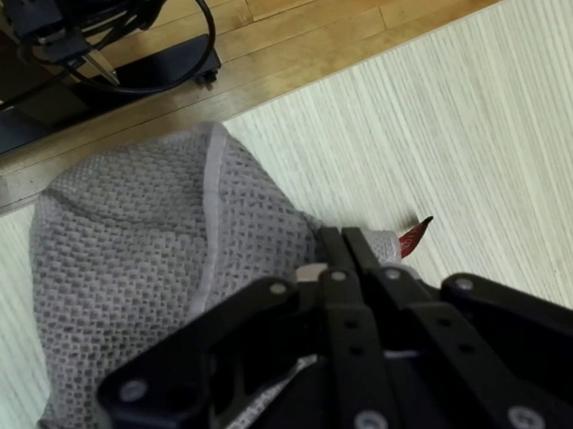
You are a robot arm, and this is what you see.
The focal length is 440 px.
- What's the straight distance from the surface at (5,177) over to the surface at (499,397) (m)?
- approx. 0.997m
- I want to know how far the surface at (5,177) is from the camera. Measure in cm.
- approx. 85.8cm
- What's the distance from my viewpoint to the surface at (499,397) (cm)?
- approx. 7.7cm
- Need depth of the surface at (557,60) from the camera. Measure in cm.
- approx. 29.3cm
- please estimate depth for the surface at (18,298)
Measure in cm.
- approx. 22.4cm
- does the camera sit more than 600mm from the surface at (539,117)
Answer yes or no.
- no
